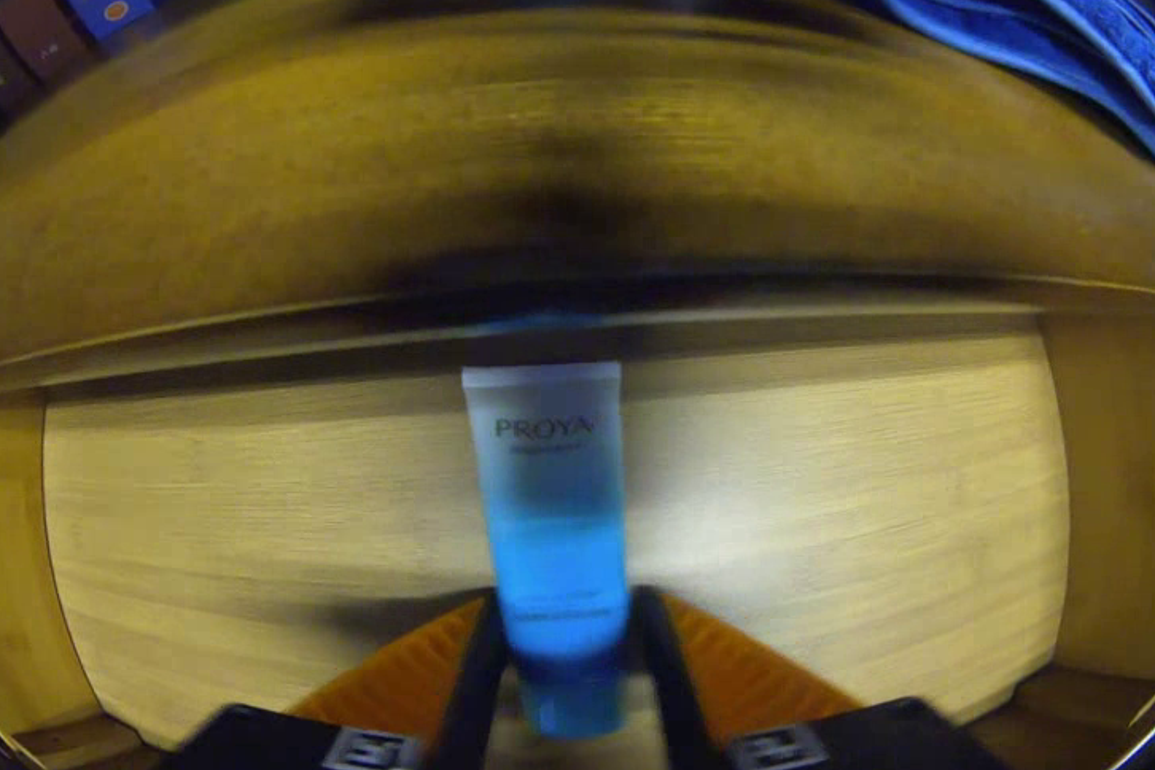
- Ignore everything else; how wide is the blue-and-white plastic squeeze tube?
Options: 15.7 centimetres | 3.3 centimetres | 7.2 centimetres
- 3.3 centimetres
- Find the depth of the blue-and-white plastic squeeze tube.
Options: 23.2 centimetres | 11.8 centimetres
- 11.8 centimetres
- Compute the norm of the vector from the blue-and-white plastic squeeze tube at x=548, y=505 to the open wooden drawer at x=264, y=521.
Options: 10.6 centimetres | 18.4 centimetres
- 10.6 centimetres
